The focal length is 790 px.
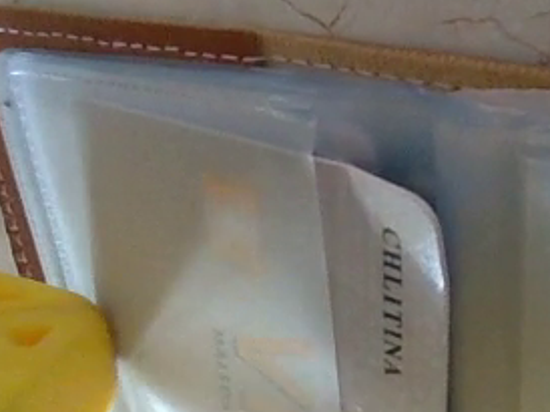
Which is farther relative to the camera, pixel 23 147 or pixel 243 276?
pixel 23 147

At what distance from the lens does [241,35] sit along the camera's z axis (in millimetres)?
91

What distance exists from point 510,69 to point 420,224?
0.057 ft

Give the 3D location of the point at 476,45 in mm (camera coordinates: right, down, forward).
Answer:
(19, -15, 73)

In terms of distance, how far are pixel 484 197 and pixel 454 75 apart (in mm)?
12

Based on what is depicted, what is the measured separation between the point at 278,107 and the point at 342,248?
17 mm

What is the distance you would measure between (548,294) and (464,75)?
2.3 centimetres

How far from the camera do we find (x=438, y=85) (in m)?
0.077

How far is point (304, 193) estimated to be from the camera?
0.086 meters

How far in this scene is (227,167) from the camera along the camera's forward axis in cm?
9.3

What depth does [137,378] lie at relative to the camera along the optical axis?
12.2 centimetres

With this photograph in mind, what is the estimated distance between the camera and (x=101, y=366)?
0.116m

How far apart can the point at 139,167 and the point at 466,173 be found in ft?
0.153

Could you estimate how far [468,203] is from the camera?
0.075 meters

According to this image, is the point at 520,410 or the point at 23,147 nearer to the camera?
the point at 520,410

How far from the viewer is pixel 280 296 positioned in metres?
0.095

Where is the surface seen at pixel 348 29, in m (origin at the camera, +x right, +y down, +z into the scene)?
(0.008, -0.018, 0.082)

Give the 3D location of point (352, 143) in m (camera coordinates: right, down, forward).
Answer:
(0.008, -0.006, 0.081)

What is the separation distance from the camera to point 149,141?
10.1 centimetres

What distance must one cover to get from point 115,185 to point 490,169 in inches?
2.17
